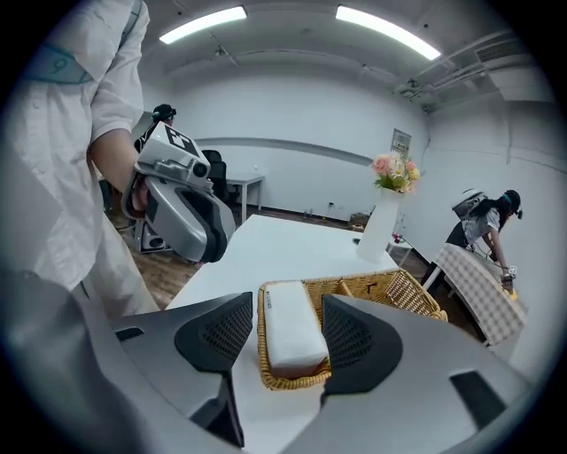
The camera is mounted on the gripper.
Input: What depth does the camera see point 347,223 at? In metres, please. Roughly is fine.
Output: 2.7 meters.
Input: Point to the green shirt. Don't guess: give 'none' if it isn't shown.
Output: none
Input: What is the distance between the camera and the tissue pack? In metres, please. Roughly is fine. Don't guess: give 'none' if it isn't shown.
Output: 0.1 meters.
